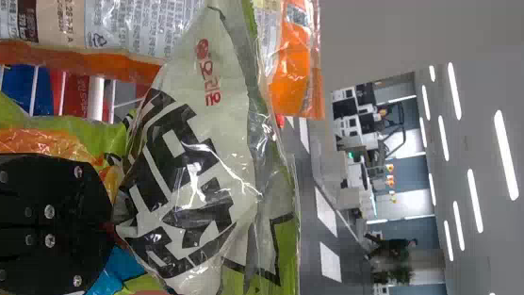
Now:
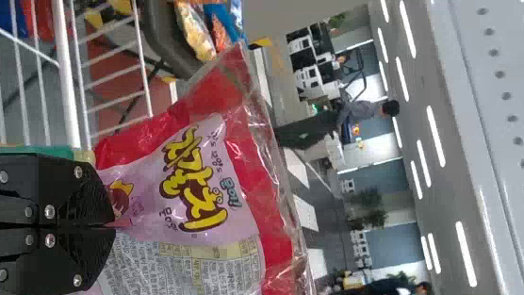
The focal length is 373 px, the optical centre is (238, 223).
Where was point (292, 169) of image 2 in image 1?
[322, 215]
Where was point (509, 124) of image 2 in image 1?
out of view
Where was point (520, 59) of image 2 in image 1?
out of view
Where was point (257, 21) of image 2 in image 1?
hidden
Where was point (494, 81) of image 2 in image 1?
out of view
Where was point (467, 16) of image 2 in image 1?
out of view
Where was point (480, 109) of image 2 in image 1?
out of view
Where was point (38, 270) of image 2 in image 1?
on the gripper
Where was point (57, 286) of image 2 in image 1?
on the gripper
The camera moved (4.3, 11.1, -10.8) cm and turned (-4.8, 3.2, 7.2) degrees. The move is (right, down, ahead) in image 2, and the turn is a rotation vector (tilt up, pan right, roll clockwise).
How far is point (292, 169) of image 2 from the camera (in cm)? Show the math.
Same point in image 1: (322, 215)
Lens distortion: small
Corrected for the turn = (322, 215) rotated by (4.8, -3.2, -7.2) degrees = (297, 175)
Parallax in y = 175 - 169 = 6 px, too small to triangulate
Depth ≈ 582.1 cm
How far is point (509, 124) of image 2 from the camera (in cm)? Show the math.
Same point in image 1: out of view, so can't triangulate
Depth ≈ 25.0 cm
